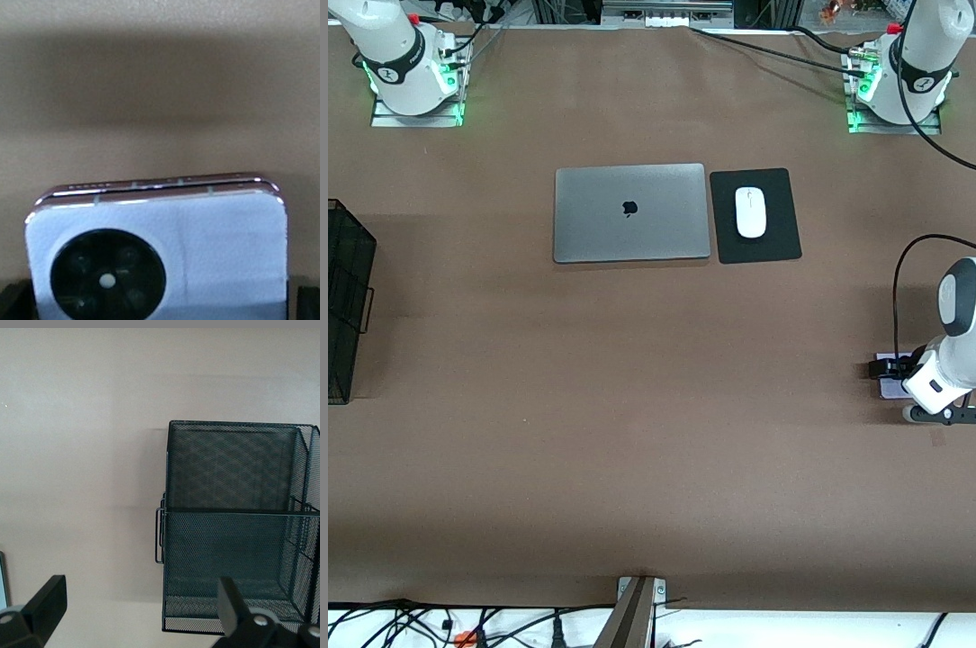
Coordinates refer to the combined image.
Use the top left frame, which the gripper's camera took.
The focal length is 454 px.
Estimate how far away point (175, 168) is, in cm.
13.7
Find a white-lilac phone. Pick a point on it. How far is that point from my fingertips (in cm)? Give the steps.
Where the fingertips would meet: at (165, 296), depth ≈ 16.4 cm
White-lilac phone: at (162, 291), depth ≈ 13.0 cm
Forward = object depth − fingertip depth = 13.0 − 16.4 = -3.4 cm
Right of the fingertips ≈ 0.1 cm
Down from the fingertips ≈ -1.4 cm
Total distance = √(forward² + right² + down²) = √((-3.4)² + 0.1² + (-1.4)²) = 3.7 cm
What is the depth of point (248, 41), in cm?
12.9
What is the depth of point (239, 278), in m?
0.131
